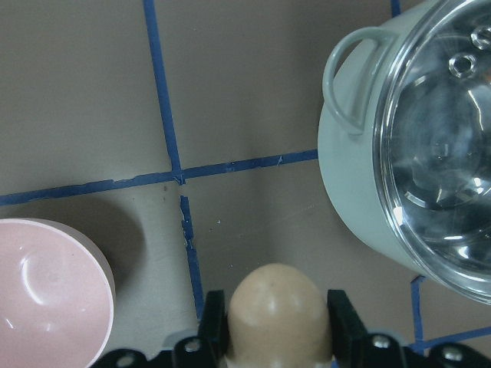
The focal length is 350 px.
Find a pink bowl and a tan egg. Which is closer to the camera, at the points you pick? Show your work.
Pink bowl: pixel (57, 285), depth: about 34.4 cm
Tan egg: pixel (278, 317), depth: about 13.9 cm
Compare the depths: 13.9 < 34.4
Closer: tan egg
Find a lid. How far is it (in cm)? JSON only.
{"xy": [432, 141], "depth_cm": 33.2}
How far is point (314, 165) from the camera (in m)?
0.37
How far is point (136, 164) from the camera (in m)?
0.35
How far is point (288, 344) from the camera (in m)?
0.14
